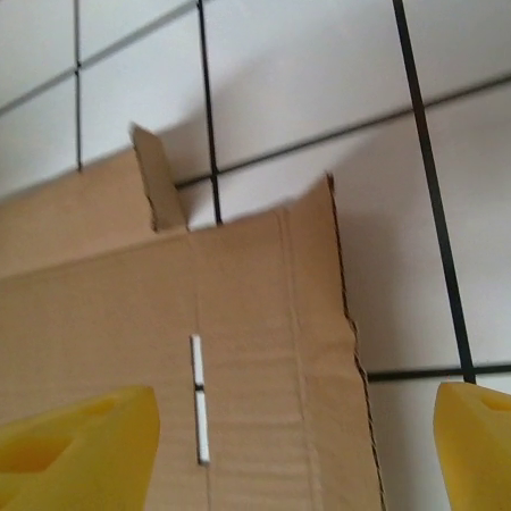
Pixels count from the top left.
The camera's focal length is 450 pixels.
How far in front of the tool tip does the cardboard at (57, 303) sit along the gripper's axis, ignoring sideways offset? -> approx. 0.15 m
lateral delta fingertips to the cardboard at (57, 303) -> left 0.14 m
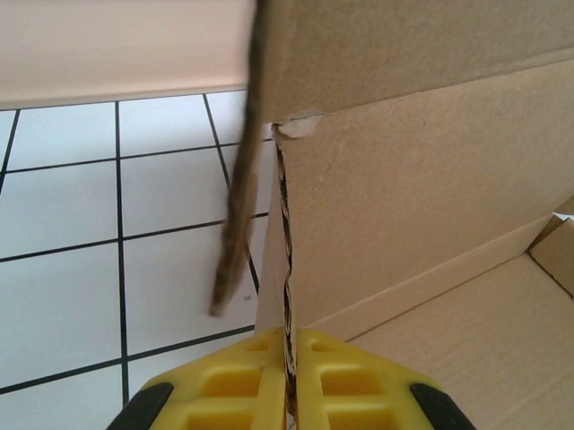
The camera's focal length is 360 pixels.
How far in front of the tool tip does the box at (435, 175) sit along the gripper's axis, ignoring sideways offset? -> approx. 0.06 m
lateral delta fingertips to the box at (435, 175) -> right 0.06 m
